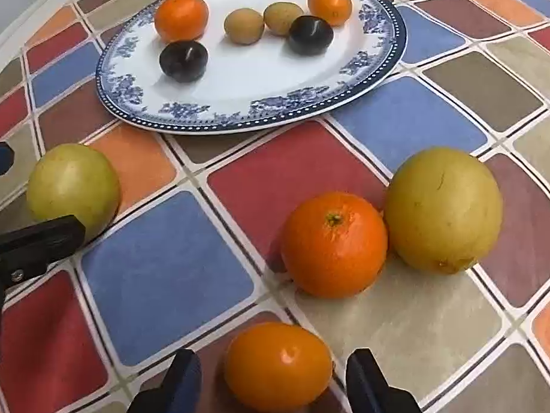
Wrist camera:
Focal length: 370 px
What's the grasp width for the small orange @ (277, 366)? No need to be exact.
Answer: The small orange @ (277, 366): about 3 cm.
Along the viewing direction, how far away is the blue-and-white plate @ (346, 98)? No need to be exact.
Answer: The blue-and-white plate @ (346, 98) sits about 17 cm away.
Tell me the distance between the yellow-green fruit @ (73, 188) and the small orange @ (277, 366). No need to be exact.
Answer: ~12 cm
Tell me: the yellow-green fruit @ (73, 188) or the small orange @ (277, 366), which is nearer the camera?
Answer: The closer one is the small orange.
